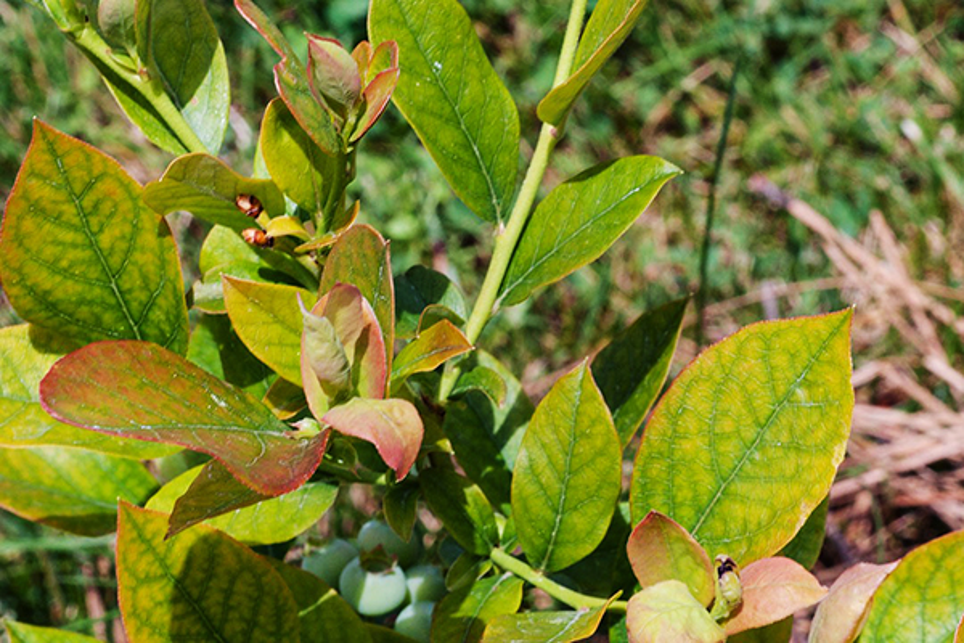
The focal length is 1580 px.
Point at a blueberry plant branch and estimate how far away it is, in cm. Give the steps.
Position in the image: (551, 585)
Edge pixels: (489, 555), (624, 613)
Span in pixels = √((624 − 489)² + (613 − 555)²) = 147 px
Actual span ≈ 2.6 cm
Depth = focal length × actual span ÷ span in pixels = 1580 × 2.6 ÷ 147 = 27.9 cm
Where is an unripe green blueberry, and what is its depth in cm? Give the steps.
Position in the image: (371, 589)
Edge pixels: (338, 581), (405, 593)
Span in pixels = √((405 − 338)² + (593 − 581)²) = 68 px
Actual span ≈ 1.3 cm
Depth = focal length × actual span ÷ span in pixels = 1580 × 1.3 ÷ 68 = 30.2 cm
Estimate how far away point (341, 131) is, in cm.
26.1
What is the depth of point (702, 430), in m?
0.27
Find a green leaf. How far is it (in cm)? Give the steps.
Position in the image: (179, 412)
Edge pixels: (53, 367), (317, 463)
Span in pixels = √((317 − 53)² + (463 − 367)²) = 281 px
Actual span ≈ 4.0 cm
Depth = focal length × actual span ÷ span in pixels = 1580 × 4.0 ÷ 281 = 22.5 cm
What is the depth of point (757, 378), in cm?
26.0
